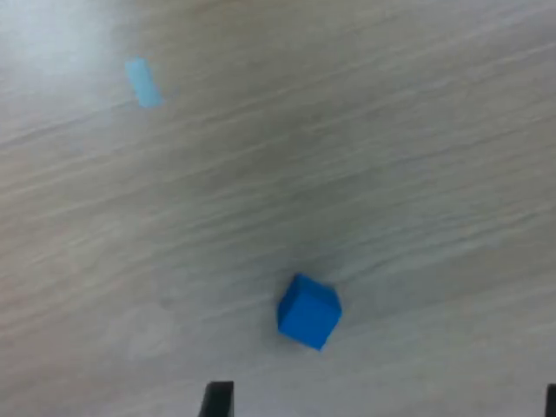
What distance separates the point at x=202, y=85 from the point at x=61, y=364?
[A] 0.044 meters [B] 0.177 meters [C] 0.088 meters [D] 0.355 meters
B
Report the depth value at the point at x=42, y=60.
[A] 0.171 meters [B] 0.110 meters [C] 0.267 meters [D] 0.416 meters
C
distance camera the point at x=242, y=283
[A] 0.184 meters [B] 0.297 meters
B
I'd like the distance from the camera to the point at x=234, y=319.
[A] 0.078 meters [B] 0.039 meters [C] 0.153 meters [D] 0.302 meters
D
